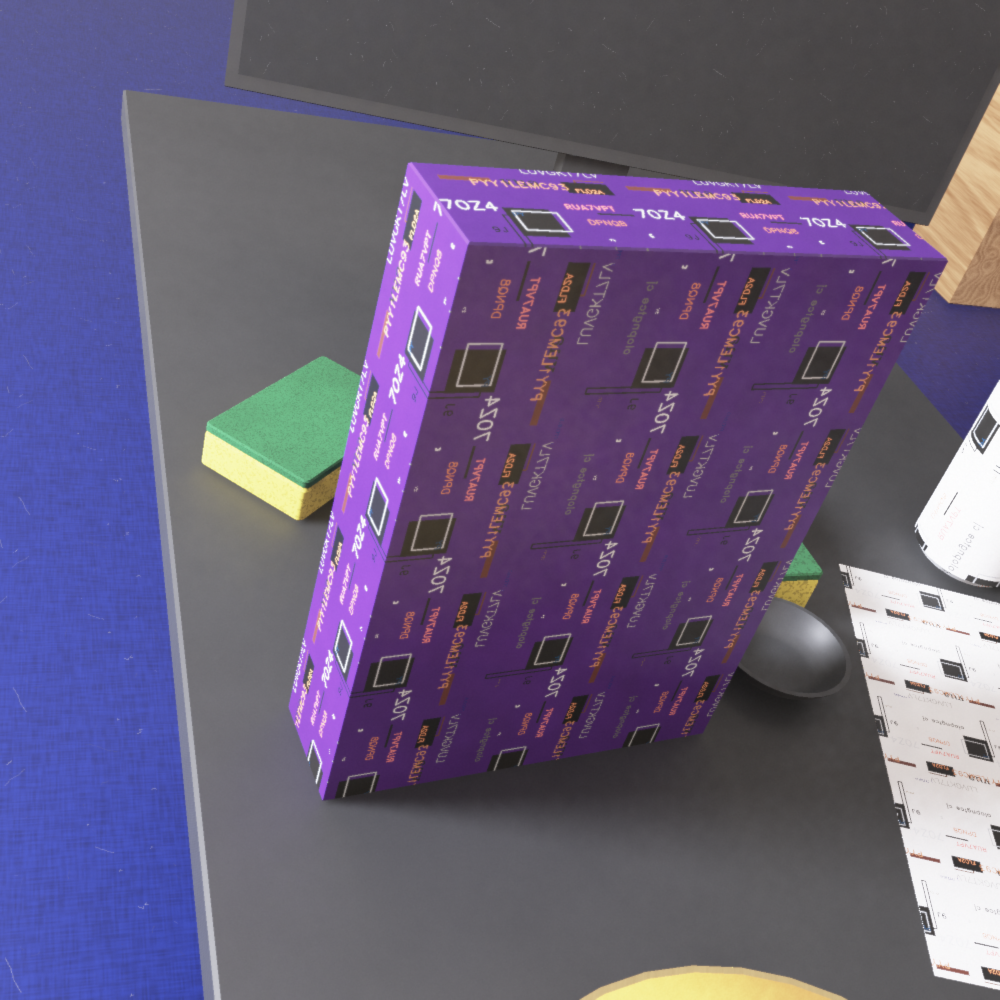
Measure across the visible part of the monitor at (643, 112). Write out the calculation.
True span ≈ 51.0 cm
Edges: (356, 112), (984, 112)
Apparent span = 984 - 356 = 628 px
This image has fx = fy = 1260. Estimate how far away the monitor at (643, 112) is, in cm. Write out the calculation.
Distance from the camera = focal length × true span / apparent span = 1260 × 51.0 / 628 = 102.3 cm
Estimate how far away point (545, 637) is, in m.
0.552
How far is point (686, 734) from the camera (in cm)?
65.5
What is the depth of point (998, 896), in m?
0.624
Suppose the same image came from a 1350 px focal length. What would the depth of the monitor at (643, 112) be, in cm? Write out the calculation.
Distance from the camera = focal length × true span / apparent span = 1350 × 51.0 / 628 = 109.6 cm
